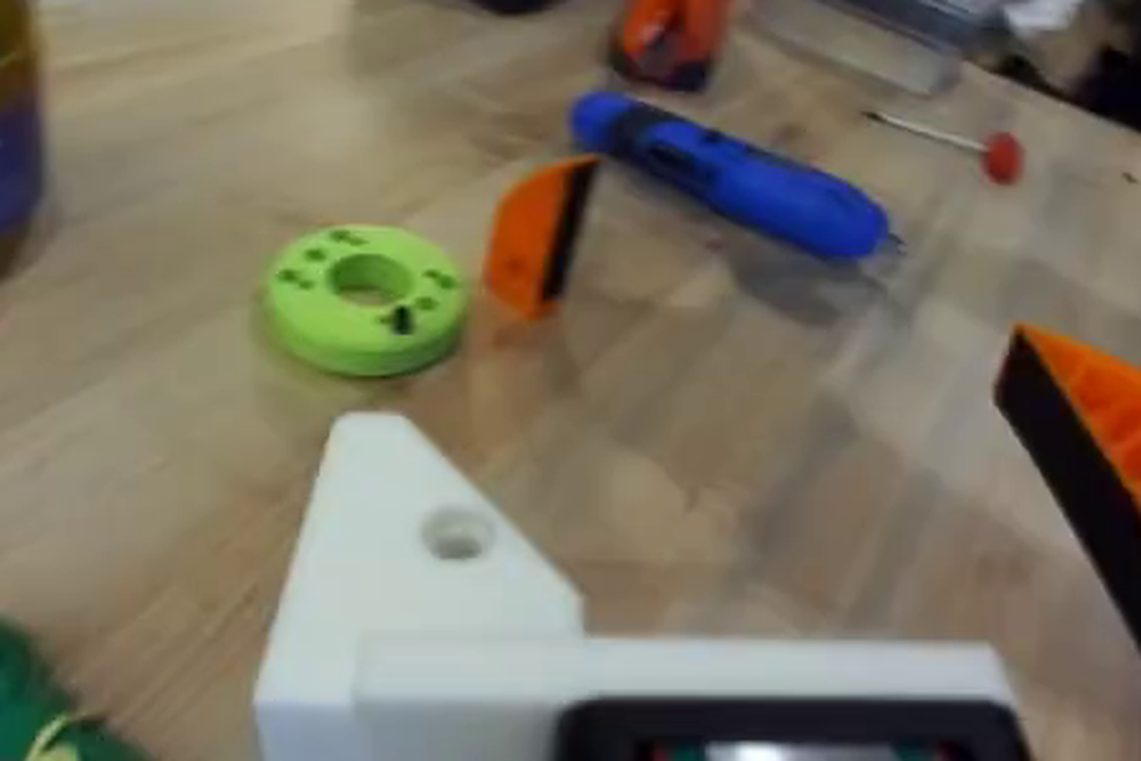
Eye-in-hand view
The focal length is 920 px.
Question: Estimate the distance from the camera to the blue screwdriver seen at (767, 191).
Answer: roughly 535 mm

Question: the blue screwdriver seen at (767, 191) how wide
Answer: roughly 43 mm

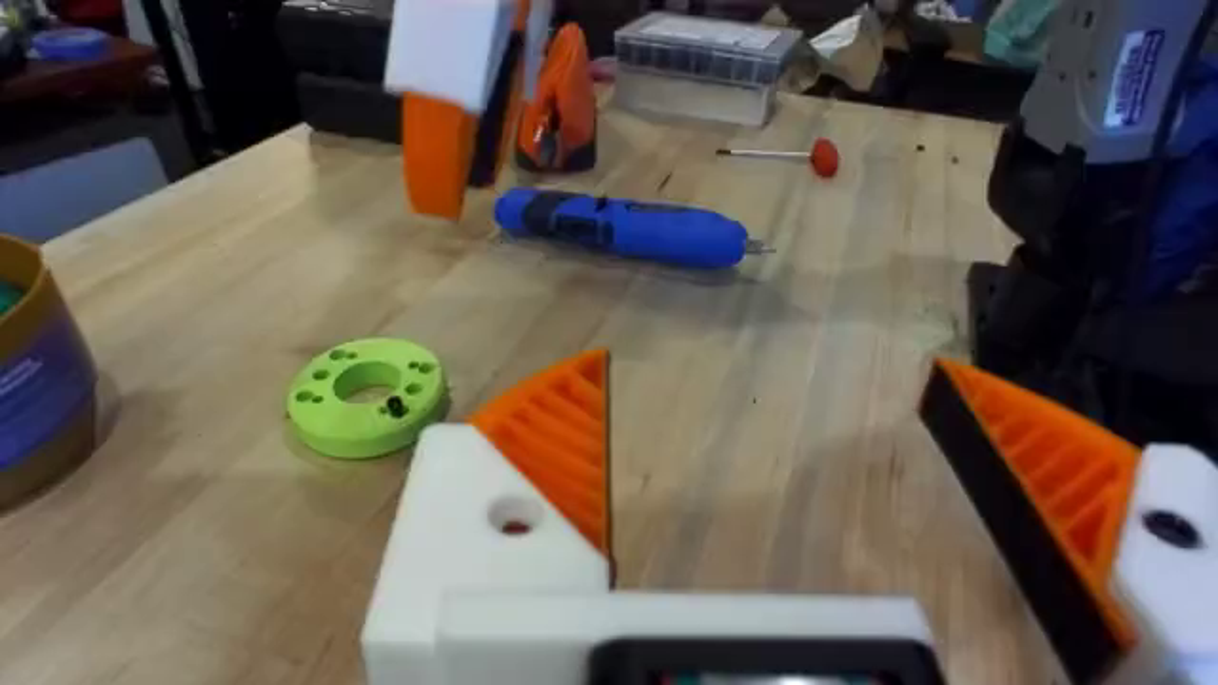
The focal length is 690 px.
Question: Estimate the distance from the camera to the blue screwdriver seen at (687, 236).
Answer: roughly 525 mm

